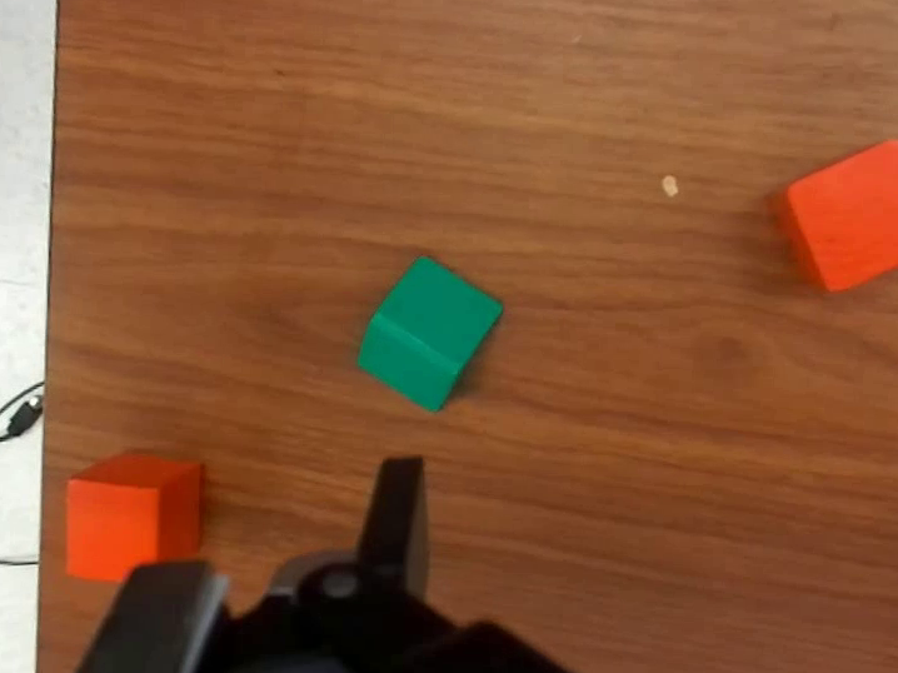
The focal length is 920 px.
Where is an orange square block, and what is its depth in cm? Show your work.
Pixel: (858, 223)
Edge pixels: (835, 163), (881, 273)
Size in the image = √((881 - 835)² + (273 - 163)²) = 119 px
Physical size ≈ 2.9 cm
Distance = focal length · physical size / size in the image = 920 · 2.9 / 119 = 22.4 cm
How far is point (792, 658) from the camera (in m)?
0.275
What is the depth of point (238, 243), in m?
0.278
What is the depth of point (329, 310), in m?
0.277
